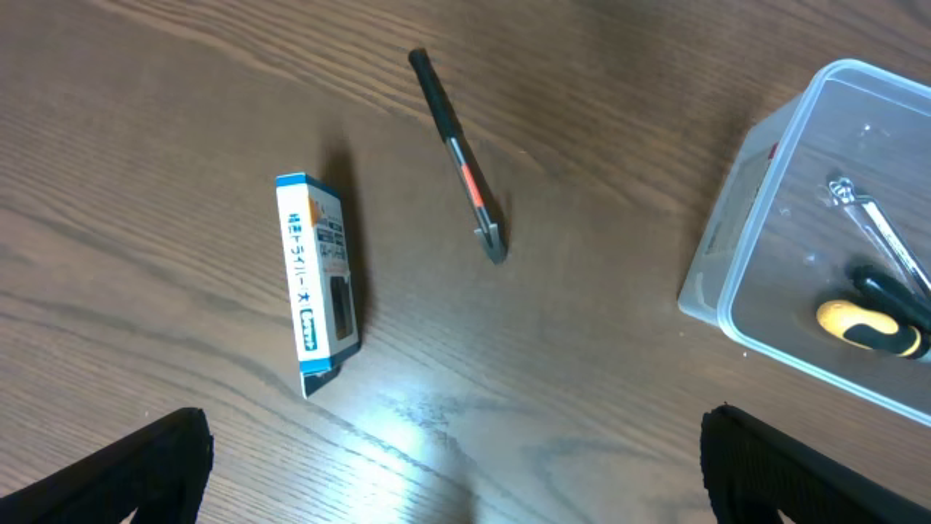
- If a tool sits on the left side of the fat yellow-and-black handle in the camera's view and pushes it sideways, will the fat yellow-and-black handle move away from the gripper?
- Yes.
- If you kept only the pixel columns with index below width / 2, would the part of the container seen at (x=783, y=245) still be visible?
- No.
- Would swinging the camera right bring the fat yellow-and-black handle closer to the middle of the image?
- Yes.
